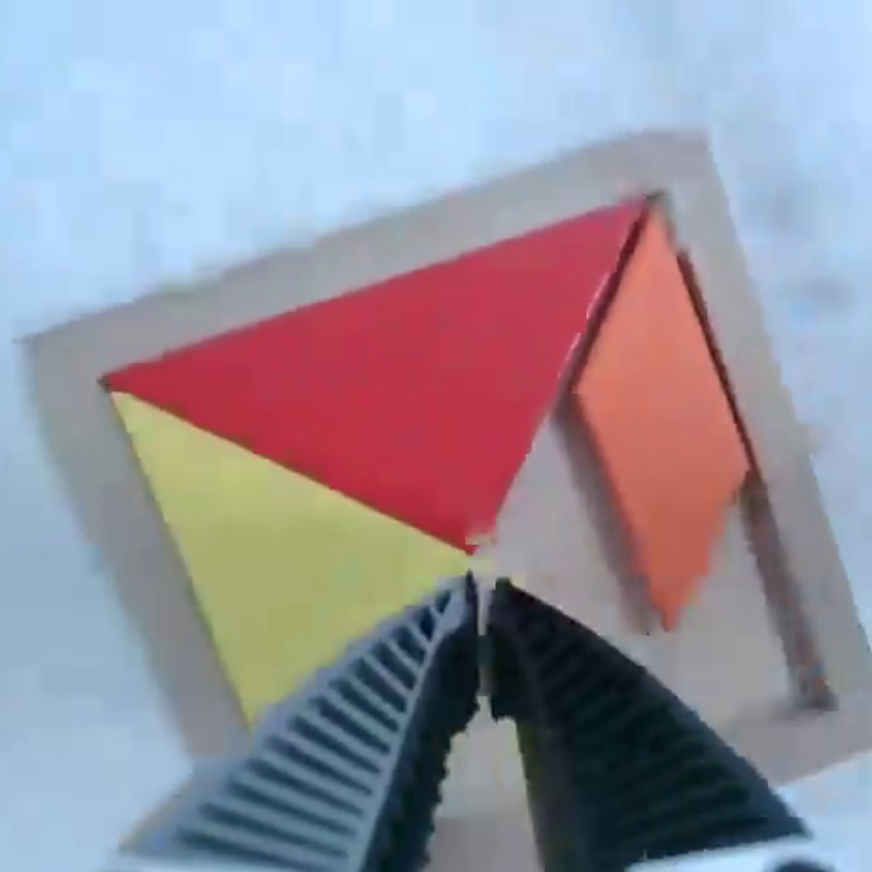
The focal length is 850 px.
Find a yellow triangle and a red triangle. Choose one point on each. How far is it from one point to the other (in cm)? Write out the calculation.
Yellow triangle: pixel (296, 568), depth ≈ 14.9 cm
Red triangle: pixel (405, 388), depth ≈ 14.9 cm
Gap in the image plane ≈ 3.7 cm
Depth gap = 14.9 - 14.9 = 0.0 cm
Straight-line distance = sqrt(gap in the image plane^2 + depth gap^2) = sqrt(3.7^2 + 0.0^2) = 3.7 cm
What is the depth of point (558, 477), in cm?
15.7
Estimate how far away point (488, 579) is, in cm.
15.6
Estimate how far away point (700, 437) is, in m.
0.16
